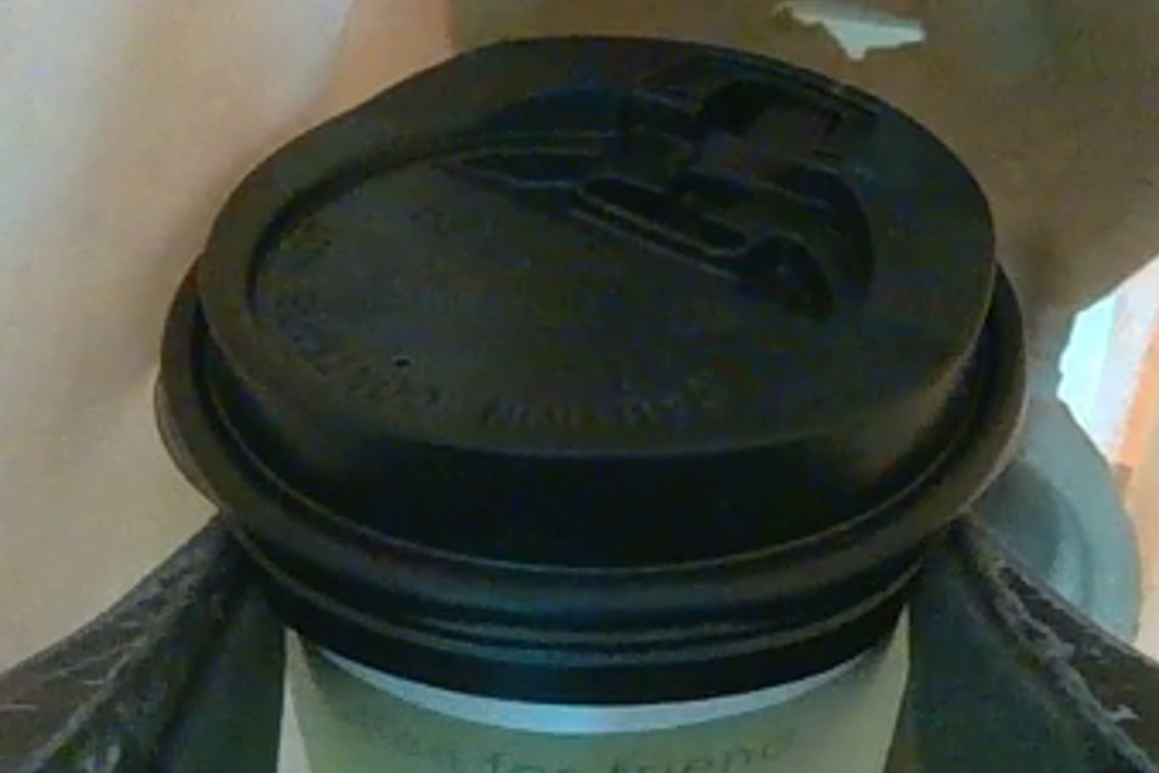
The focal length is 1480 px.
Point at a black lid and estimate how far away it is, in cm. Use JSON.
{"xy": [593, 381], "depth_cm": 11.5}
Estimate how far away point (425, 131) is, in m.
0.14
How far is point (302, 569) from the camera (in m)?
0.12
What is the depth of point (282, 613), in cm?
12.4
